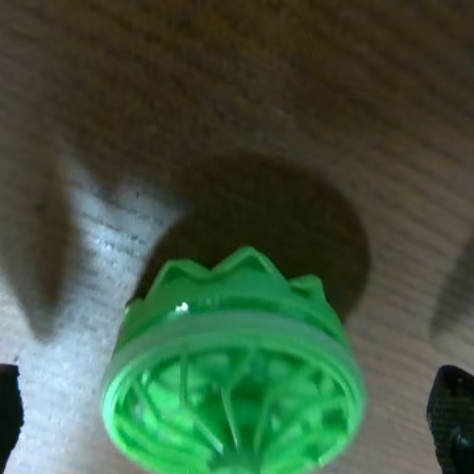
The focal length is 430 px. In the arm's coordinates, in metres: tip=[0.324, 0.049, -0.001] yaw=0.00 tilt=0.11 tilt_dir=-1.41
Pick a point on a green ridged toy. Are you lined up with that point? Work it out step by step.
Green ridged toy: pixel (235, 390)
Spot straight below the gripper: (215, 388)
Gap right in the picture ≈ 0.004 m
Gap up in the picture ≈ 0.015 m
Picture right, in the arm's axes = (cos(yaw), sin(yaw)) = (cos(0.00), sin(0.00)) = (1.000, 0.000)
Picture up, in the arm's axes = (-sin(yaw), cos(yaw)) = (0.000, 1.000)
Move = gap right × picture right + gap up × picture up = 0.004 × (1.000, 0.000) + 0.015 × (0.000, 1.000) = (0.004, 0.015) m
Goal = tip + move = (0.324, 0.049) + (0.004, 0.015) = (0.328, 0.064) m
Distance to move = √(0.004² + 0.015²) = 0.016 m
Lined up (within 0.02 m)? 0.016 < 0.02, so yes
